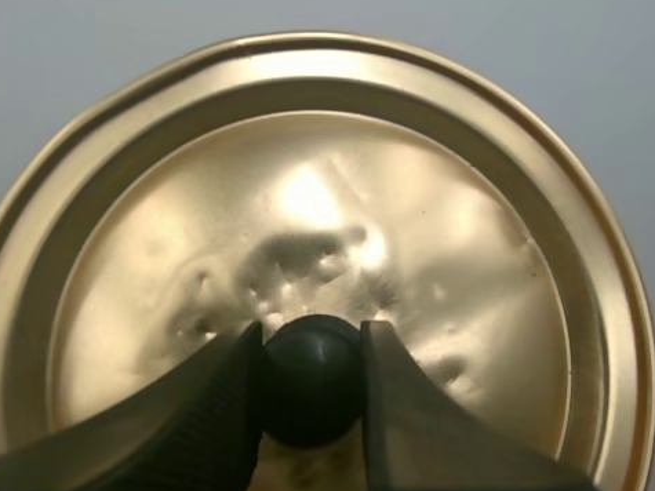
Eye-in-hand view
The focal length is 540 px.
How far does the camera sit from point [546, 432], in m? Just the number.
0.139
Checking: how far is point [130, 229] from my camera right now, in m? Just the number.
0.151
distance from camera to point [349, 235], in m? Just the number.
0.148
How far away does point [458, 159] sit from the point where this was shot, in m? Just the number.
0.148
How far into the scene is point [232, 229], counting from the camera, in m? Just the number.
0.150
